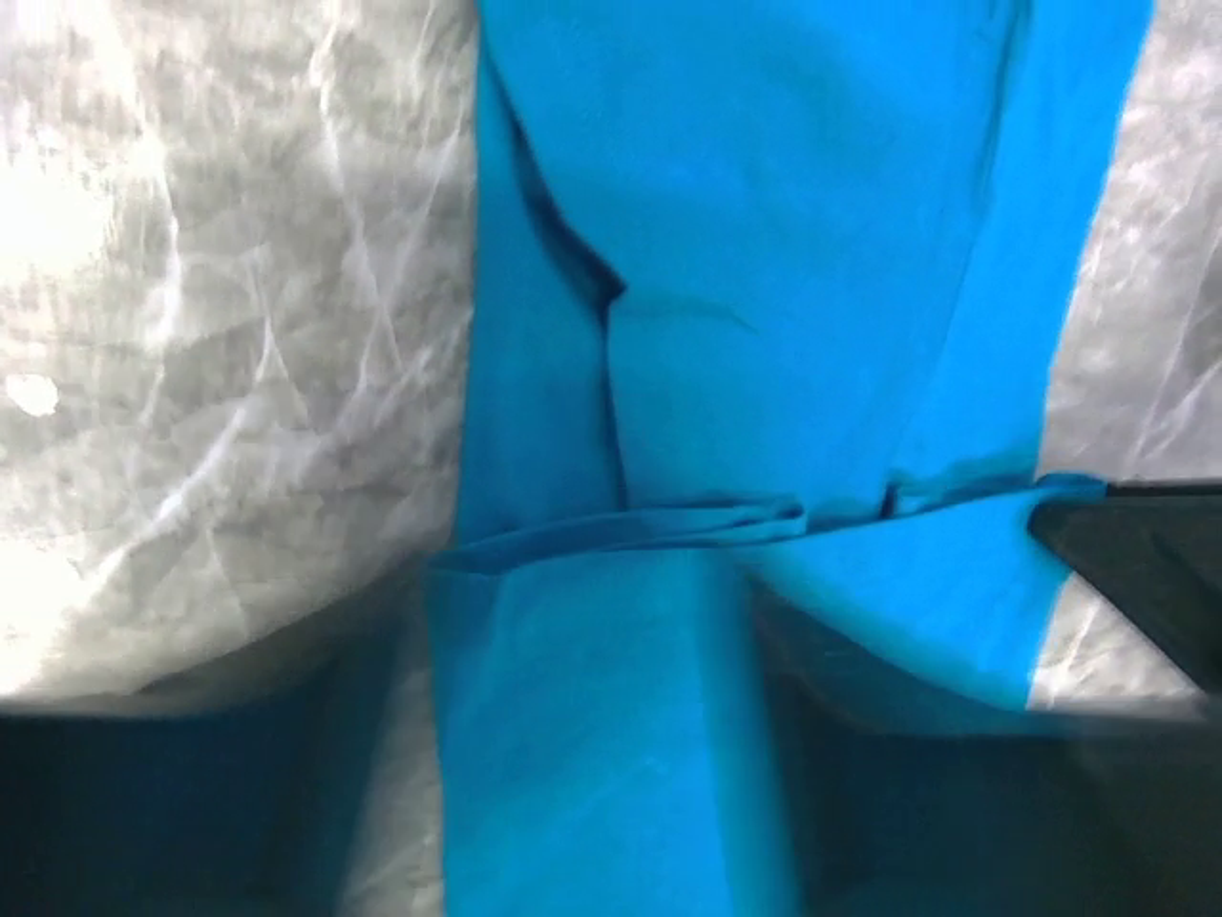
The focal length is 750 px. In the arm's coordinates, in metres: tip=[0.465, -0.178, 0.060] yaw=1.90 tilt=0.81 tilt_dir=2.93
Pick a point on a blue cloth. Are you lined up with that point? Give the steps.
Blue cloth: pixel (783, 228)
Where the gripper would land if lowered straight down: (510, 507)
Offset right in the picture ~ 0.073 m
Offset up in the picture ~ 0.068 m
Picture right, in the arm's axes = (cos(yaw), sin(yaw)) = (cos(1.90), sin(1.90)) = (-0.323, 0.946)
Picture up, in the arm's axes = (-sin(yaw), cos(yaw)) = (-0.946, -0.323)
Move = offset right * picture right + offset up * picture up = 0.073 * (-0.323, 0.946) + 0.068 * (-0.946, -0.323) = (-0.088, 0.047) m
Target = tip + move = (0.465, -0.178) + (-0.088, 0.047) = (0.377, -0.131) m
Distance to move = sqrt((-0.088)**2 + 0.047**2) = 0.100 m
Lined up (within 0.02 m)? 0.100 >= 0.02, so no
